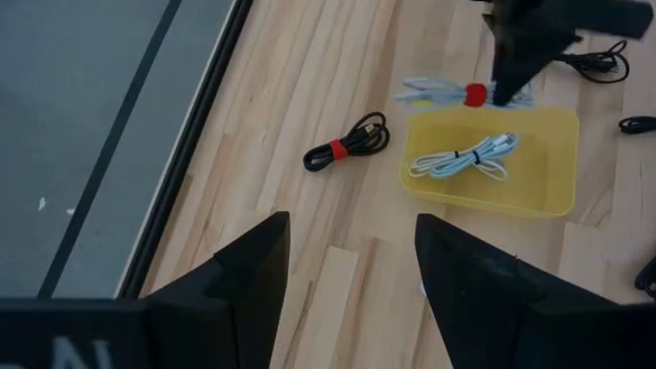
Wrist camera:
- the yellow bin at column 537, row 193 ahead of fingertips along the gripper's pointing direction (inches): 12.9
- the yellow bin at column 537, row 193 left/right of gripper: right
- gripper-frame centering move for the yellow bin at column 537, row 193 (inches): right: 10.2 and down: 5.1
